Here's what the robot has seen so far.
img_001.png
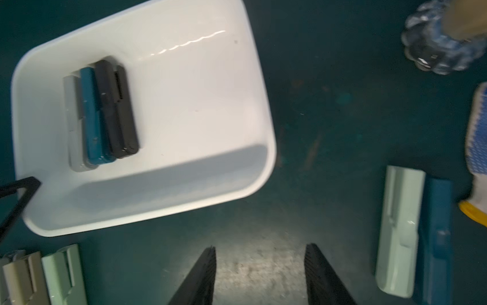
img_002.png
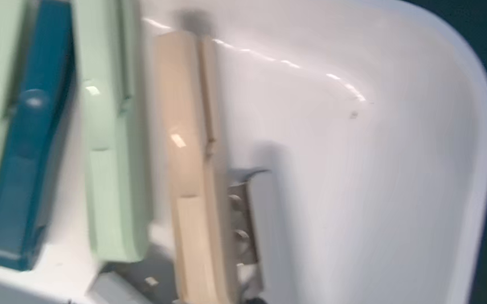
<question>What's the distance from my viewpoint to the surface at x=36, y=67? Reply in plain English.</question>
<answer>It's 18.1 cm away.</answer>
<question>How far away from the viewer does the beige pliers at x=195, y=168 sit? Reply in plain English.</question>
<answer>About 20.7 cm.</answer>
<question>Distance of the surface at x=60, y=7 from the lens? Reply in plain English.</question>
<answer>Close to 18.3 cm.</answer>
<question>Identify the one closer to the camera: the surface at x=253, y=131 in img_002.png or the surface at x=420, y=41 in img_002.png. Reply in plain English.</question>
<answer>The surface at x=420, y=41 in img_002.png, it seems.</answer>
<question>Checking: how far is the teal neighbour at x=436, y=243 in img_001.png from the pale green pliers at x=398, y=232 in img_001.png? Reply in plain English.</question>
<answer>roughly 3.8 cm</answer>
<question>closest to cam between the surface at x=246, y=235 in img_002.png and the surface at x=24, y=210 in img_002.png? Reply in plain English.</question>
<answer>I'd say the surface at x=24, y=210 in img_002.png.</answer>
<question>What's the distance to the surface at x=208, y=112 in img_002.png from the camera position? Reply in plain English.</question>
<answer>It's roughly 20.6 cm from the lens.</answer>
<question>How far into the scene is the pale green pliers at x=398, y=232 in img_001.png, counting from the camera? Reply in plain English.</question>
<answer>About 21.2 cm.</answer>
